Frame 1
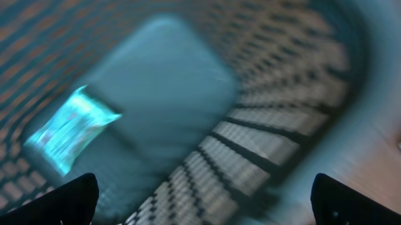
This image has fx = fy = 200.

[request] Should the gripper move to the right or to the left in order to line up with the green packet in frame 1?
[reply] Left.
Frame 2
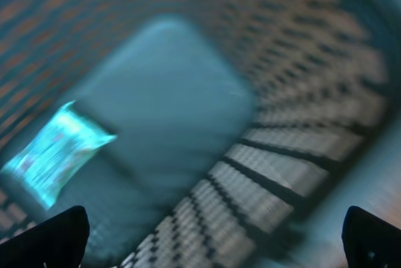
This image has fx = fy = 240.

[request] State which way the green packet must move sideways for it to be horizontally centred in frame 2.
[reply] Right.
